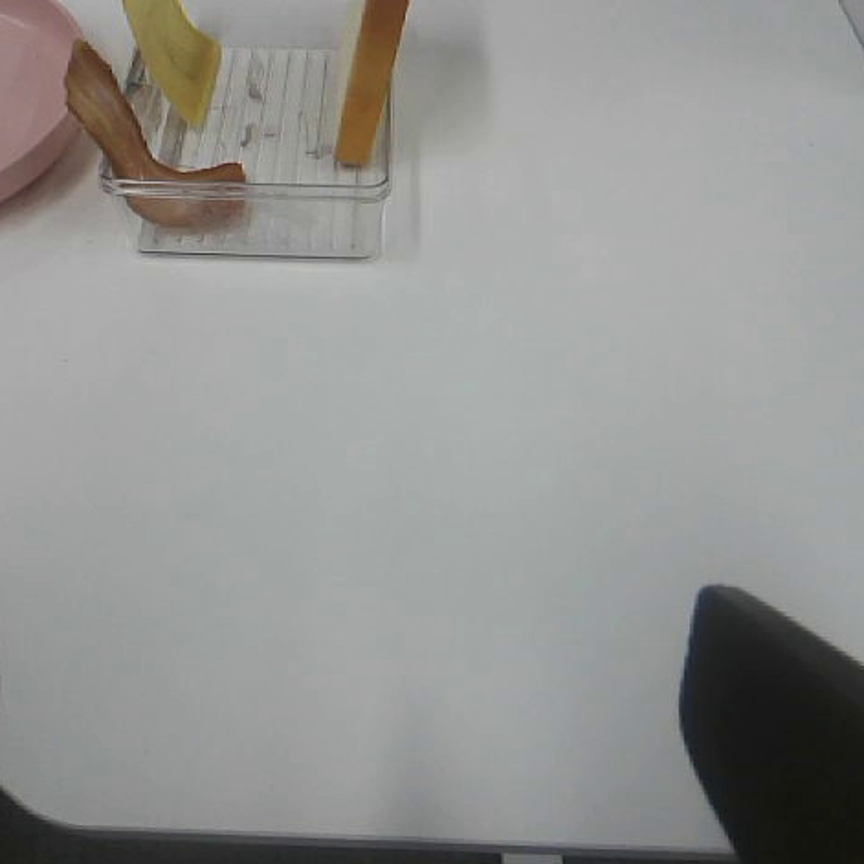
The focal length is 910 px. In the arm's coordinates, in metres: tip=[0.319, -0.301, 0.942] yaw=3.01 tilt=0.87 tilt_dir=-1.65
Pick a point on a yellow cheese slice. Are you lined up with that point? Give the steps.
Yellow cheese slice: pixel (182, 55)
Going straight down, the gripper lands at: (367, 810)
Gap right in the image: about -0.094 m
Gap up in the image: about 0.377 m
Image right, in the arm's axes = (cos(yaw), sin(yaw)) = (cos(3.01), sin(3.01)) = (-0.991, 0.131)
Image up, in the arm's axes = (-sin(yaw), cos(yaw)) = (-0.131, -0.991)
Move = gap right * image right + gap up * image up = -0.094 * (-0.991, 0.131) + 0.377 * (-0.131, -0.991) = (0.044, -0.386) m
Goal = tip + move = (0.319, -0.301) + (0.044, -0.386) = (0.363, -0.687) m
Distance to move = sqrt(0.044^2 + (-0.386)^2) = 0.388 m
Lined up (within 0.02 m)? 0.388 >= 0.02, so no
